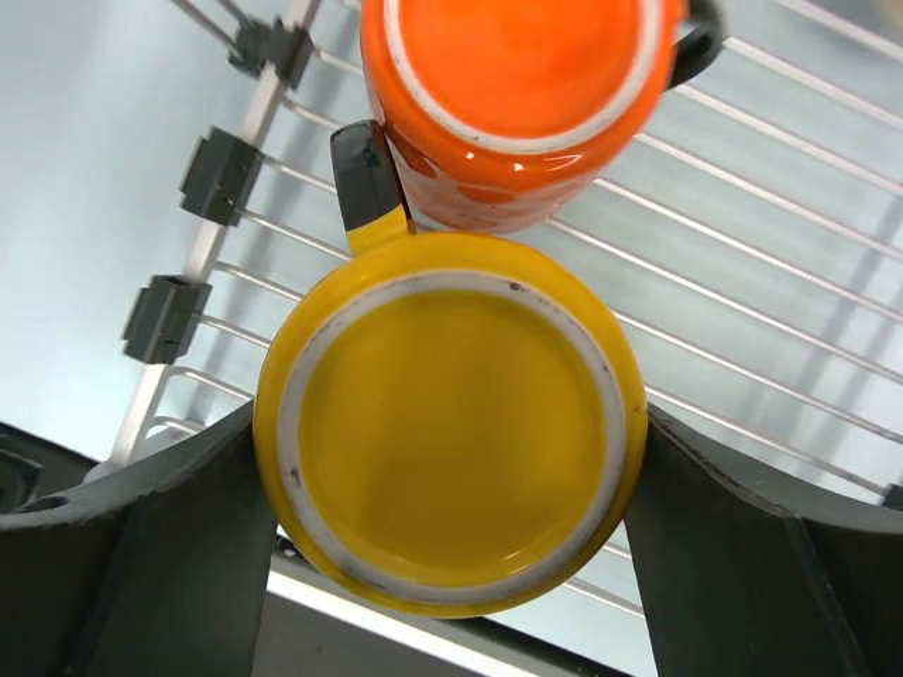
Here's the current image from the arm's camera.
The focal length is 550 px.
For grasp planning: is the width of the yellow mug at (449,409) less than 4 centimetres? (Y/N) N.
Is the yellow mug at (449,409) down or up from the orange mug at (505,99) as it appears in the image? Down.
